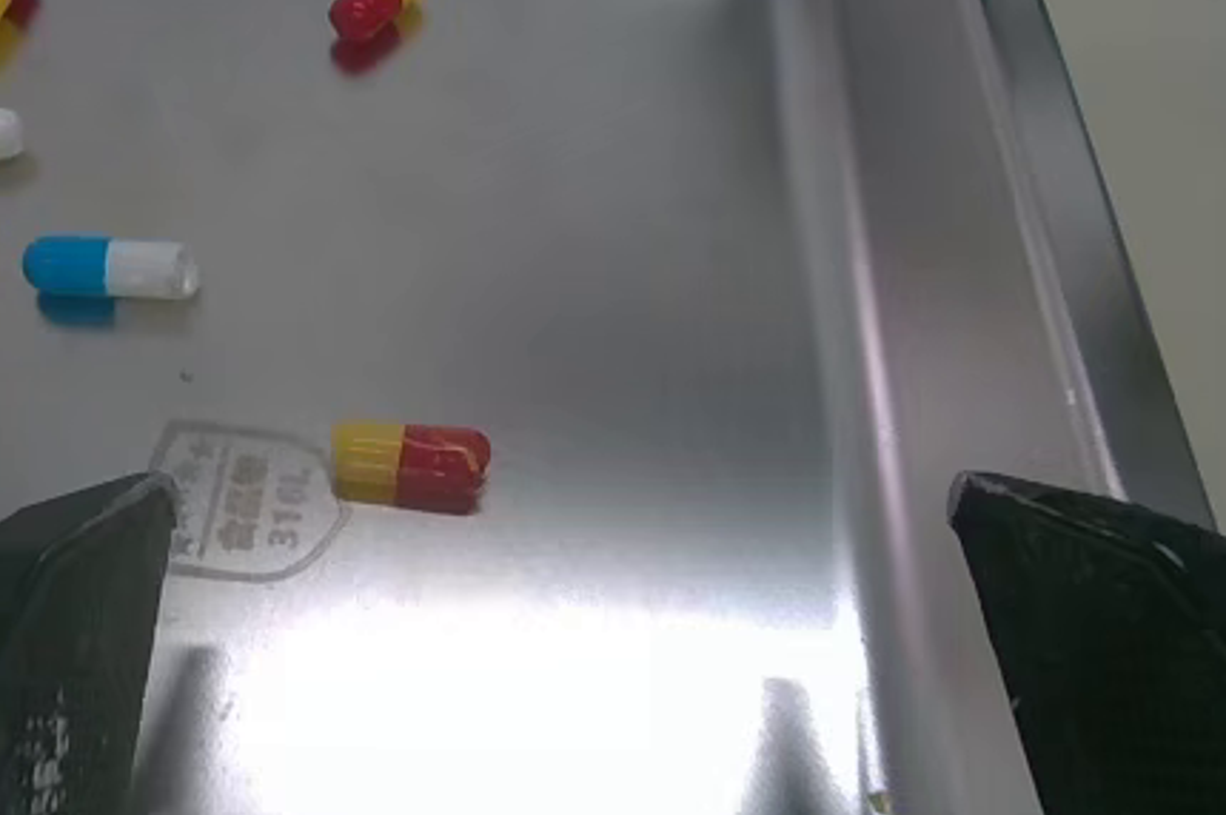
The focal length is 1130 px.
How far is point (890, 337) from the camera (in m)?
0.15
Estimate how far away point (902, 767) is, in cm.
11.9
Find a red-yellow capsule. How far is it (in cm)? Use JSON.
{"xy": [394, 465], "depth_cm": 13.3}
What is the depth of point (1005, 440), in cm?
12.7
